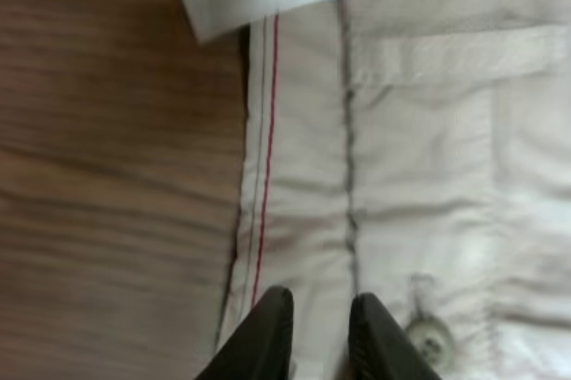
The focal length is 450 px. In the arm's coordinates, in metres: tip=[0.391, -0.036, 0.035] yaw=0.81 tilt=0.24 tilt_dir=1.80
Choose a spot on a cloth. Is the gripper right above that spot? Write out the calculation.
Cloth: pixel (529, 142)
Where the gripper would land: (304, 234)
Gap right in the image ≈ 0.065 m
Gap up in the image ≈ 0.027 m
Image right, in the arm's axes = (cos(yaw), sin(yaw)) = (cos(0.81), sin(0.81)) = (0.689, 0.724)
Image up, in the arm's axes = (-sin(yaw), cos(yaw)) = (-0.724, 0.689)
Move = gap right × image right + gap up × image up = 0.065 × (0.689, 0.724) + 0.027 × (-0.724, 0.689) = (0.025, 0.066) m
Goal = tip + move = (0.391, -0.036) + (0.025, 0.066) = (0.416, 0.030) m
Distance to move = √(0.025² + 0.066²) = 0.071 m
Lined up (within 0.02 m)? 0.071 ≥ 0.02, so no
